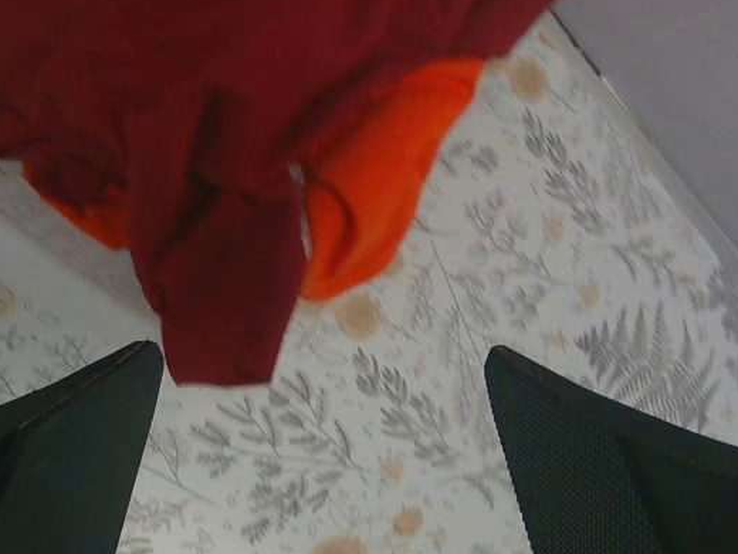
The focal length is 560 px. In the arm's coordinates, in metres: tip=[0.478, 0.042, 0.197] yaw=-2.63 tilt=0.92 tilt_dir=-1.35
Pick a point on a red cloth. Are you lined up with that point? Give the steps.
Red cloth: pixel (162, 73)
Going straight down, the gripper lands at: (262, 337)
Gap right in the image ≈ -0.036 m
Gap up in the image ≈ 0.090 m
Image right, in the arm's axes = (cos(yaw), sin(yaw)) = (cos(-2.63), sin(-2.63)) = (-0.872, -0.490)
Image up, in the arm's axes = (-sin(yaw), cos(yaw)) = (0.490, -0.872)
Move = gap right × image right + gap up × image up = -0.036 × (-0.872, -0.490) + 0.090 × (0.490, -0.872) = (0.075, -0.061) m
Target = tip + move = (0.478, 0.042) + (0.075, -0.061) = (0.553, -0.019) m
Distance to move = √(0.075² + (-0.061)²) = 0.097 m
Lined up (within 0.02 m)? 0.097 ≥ 0.02, so no
